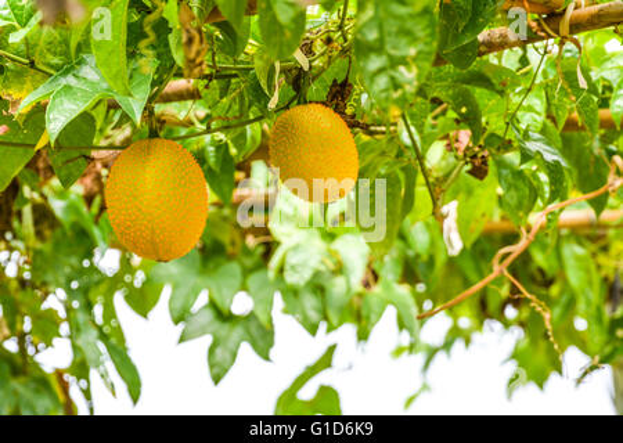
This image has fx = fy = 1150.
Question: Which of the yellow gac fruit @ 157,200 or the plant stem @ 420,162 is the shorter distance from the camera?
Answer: the yellow gac fruit

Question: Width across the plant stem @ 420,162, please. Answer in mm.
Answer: around 5 millimeters

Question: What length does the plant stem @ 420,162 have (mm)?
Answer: around 125 millimeters

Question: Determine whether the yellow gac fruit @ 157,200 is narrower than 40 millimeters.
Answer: nope

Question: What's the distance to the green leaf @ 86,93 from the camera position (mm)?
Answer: around 1079 millimeters

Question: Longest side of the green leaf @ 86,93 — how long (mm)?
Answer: around 122 millimeters

